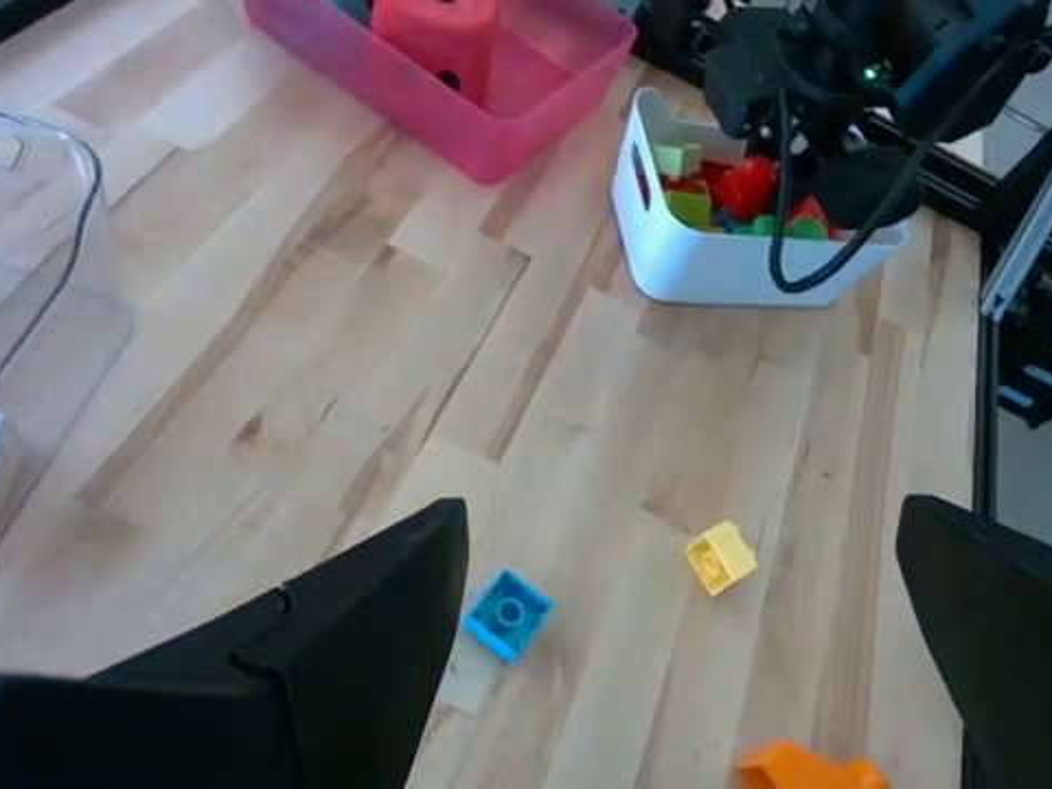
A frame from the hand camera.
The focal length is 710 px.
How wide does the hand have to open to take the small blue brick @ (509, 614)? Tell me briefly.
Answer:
3.3 cm wide.
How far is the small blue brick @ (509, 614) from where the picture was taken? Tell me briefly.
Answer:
Close to 36.1 cm.
